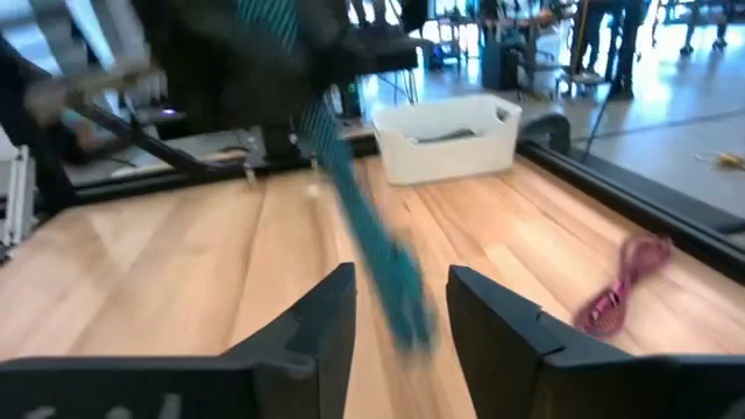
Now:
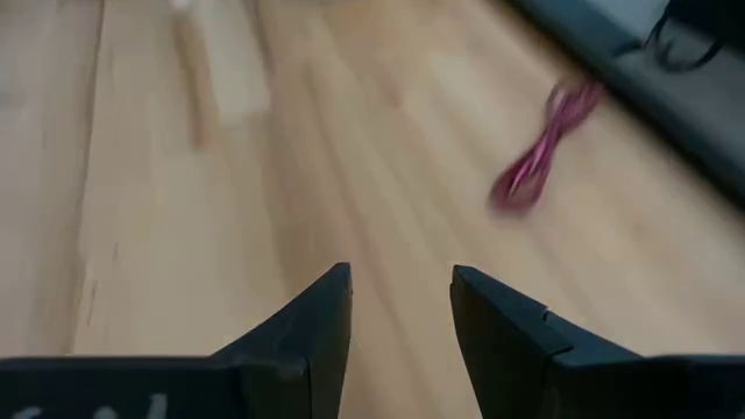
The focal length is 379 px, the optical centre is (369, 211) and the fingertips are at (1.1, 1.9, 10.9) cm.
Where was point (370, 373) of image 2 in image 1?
out of view
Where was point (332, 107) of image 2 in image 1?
[427, 256]
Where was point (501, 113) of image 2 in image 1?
[576, 260]
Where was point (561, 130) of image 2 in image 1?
[637, 274]
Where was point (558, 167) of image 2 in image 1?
[638, 304]
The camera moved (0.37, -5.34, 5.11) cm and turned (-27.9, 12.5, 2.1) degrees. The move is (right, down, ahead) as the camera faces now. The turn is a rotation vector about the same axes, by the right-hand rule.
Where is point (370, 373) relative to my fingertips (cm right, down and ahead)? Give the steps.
Same point in image 1: out of view, so can't triangulate
Estimated depth ≈ 18.5 cm
Right of the camera = (x - centre x) · depth / focal length = (370 - 369) · 18.5 / 379 = 0.0 cm
Down from the camera = (y - centre y) · depth / focal length = (373 - 211) · 18.5 / 379 = 7.9 cm
From the fingertips = (right, down, depth) - fingertips = (0.0, 7.9, 18.5) - (1.1, 1.9, 10.9) = (-1.1, 6.0, 7.6) cm
Between the fingers? no
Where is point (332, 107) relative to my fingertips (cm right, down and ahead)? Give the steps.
Same point in image 1: (427, 256)
Lens distortion: small
With the camera's turn undone = (427, 256) rotated by (27.9, -12.5, -2.1) degrees = (341, 64)
Parallax in y = 64 - 107 = -43 px
Pixels from centre = 64 - 211 = -147 px
Depth = (focal length · move down - pixels from centre · move ahead) / parallax = (379 · (-5.34) - (-147) · 5.11) / (-43) = (-2023.86 - (-751.17)) / (-43) = -1272.69 / (-43) = 29.6 cm
Right of the camera = (x - centre x) · depth / focal length = (332 - 369) · 29.6 / 379 = -2.9 cm
Down from the camera = (y - centre y) · depth / focal length = (107 - 211) · 29.6 / 379 = -8.1 cm
From the fingertips = (right, down, depth) - fingertips = (-2.9, -8.1, 29.6) - (1.1, 1.9, 10.9) = (-4.0, -10.0, 18.7) cm
Between the fingers? no
